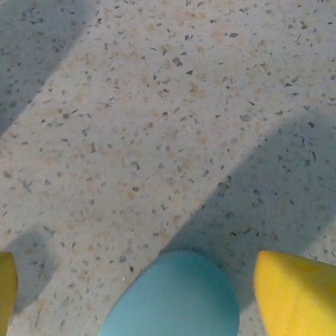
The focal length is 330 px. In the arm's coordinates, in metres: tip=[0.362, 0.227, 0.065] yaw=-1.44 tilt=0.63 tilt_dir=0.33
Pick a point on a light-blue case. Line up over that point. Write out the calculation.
Light-blue case: at (168, 302)
Spot straight below the gripper: (152, 244)
Gap right in the picture ≈ 0.008 m
Gap up in the picture ≈ -0.017 m
Picture right, in the arm's axes = (cos(yaw), sin(yaw)) = (cos(-1.44), sin(-1.44)) = (0.130, -0.991)
Picture up, in the arm's axes = (-sin(yaw), cos(yaw)) = (0.991, 0.130)
Move = gap right × picture right + gap up × picture up = 0.008 × (0.130, -0.991) + (-0.017) × (0.991, 0.130) = (-0.016, -0.010) m
Goal = tip + move = (0.362, 0.227) + (-0.016, -0.010) = (0.346, 0.217) m
Distance to move = √((-0.016)² + (-0.010)²) = 0.019 m
Lined up before moving (within 0.02 m)? 0.019 < 0.02, so yes
